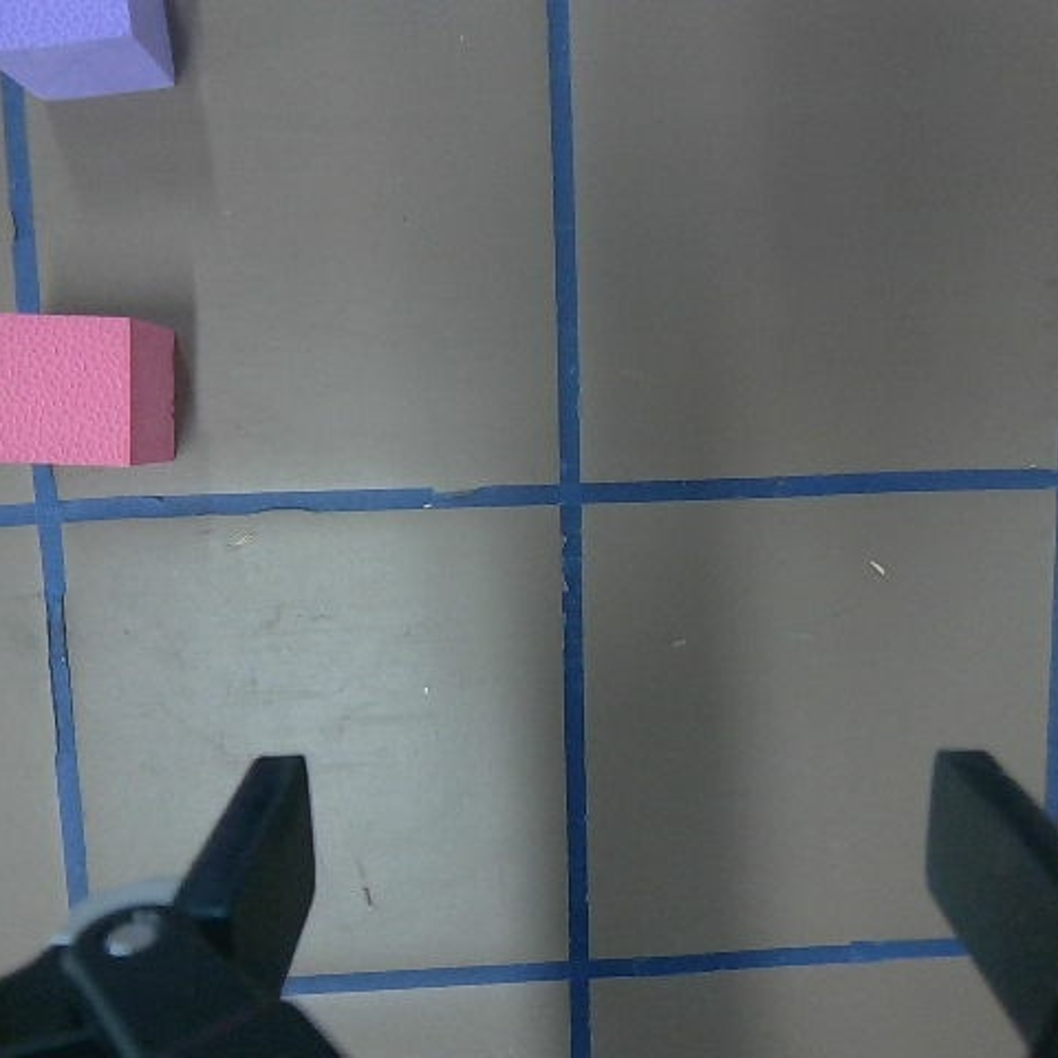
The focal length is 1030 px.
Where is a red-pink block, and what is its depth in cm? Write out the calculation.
Pixel: (73, 389)
Opposite edges: (74, 316), (74, 466)
Apparent size = 466 - 316 = 150 px
Physical size ≈ 5.9 cm
Depth = focal length × physical size / apparent size = 1030 × 5.9 / 150 = 40.5 cm
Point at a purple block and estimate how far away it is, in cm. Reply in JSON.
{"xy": [73, 42], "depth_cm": 39.1}
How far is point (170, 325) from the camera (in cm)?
46.4
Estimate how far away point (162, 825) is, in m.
0.49
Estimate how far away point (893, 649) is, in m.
0.50
